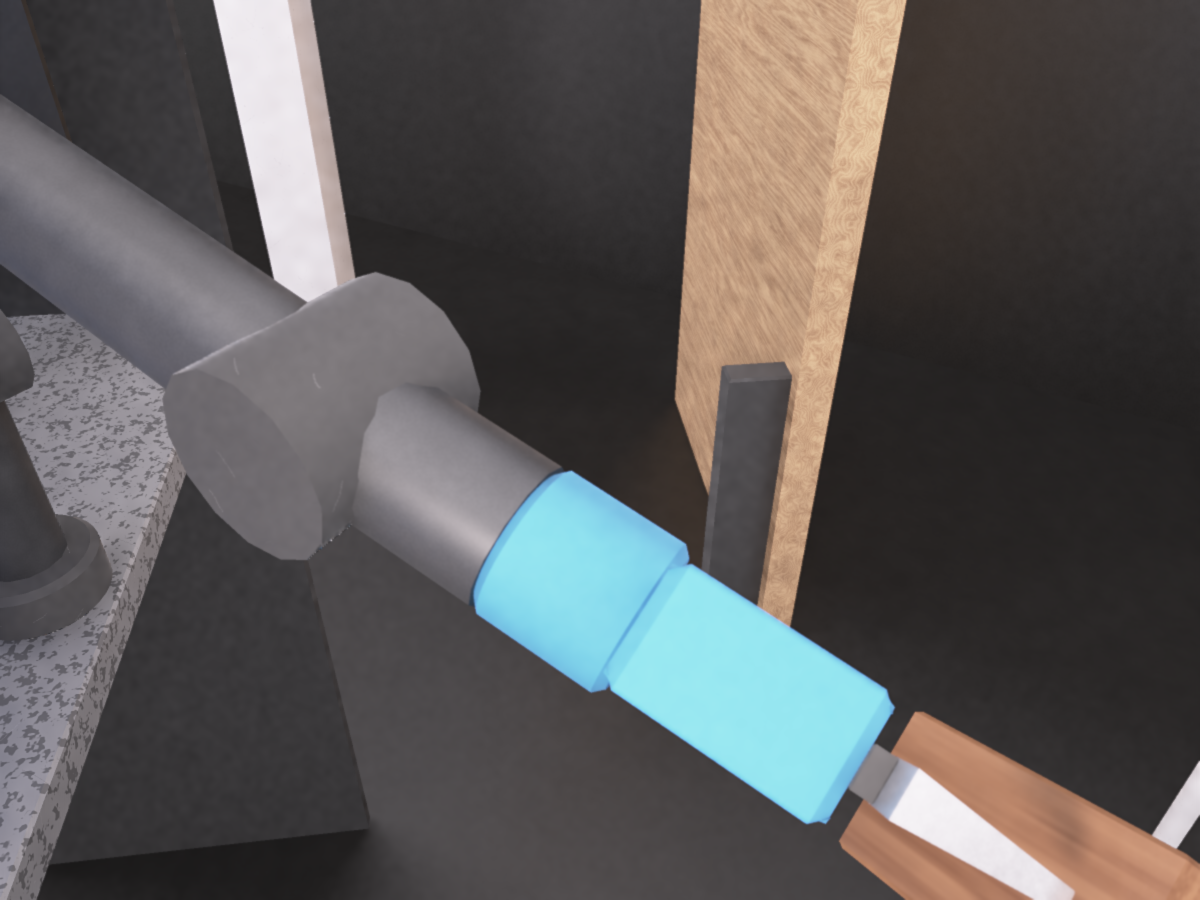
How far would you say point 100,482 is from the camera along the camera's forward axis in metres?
0.682

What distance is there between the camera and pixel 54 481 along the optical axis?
0.682m

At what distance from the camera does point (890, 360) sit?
251.0 centimetres

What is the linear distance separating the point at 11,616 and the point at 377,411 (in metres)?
0.411

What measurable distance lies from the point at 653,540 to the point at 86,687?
0.429m

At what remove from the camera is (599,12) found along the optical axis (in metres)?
2.434

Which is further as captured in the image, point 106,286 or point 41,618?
point 41,618

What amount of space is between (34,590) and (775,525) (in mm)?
1190

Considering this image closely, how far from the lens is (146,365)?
0.289 meters

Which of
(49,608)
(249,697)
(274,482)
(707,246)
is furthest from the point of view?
(707,246)

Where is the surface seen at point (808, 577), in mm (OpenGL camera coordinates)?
(408, -249, -1858)

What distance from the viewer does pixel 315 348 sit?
26.0 cm

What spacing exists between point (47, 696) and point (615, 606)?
0.434 metres

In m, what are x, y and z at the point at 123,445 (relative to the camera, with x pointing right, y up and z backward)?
(-0.360, 0.003, -0.717)

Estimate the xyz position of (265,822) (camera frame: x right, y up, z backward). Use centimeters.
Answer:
(-48.6, -54.2, -138.2)

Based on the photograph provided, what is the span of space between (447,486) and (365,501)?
0.082ft

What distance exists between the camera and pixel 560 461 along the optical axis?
2.149m

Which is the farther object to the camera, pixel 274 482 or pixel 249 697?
pixel 249 697

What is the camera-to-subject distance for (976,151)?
7.131 feet

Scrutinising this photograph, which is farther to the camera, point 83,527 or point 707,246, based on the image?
point 707,246

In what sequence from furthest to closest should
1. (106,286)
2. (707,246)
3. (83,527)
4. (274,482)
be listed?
(707,246) > (83,527) > (106,286) > (274,482)

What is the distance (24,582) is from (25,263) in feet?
1.062

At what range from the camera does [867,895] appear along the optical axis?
134.7 centimetres
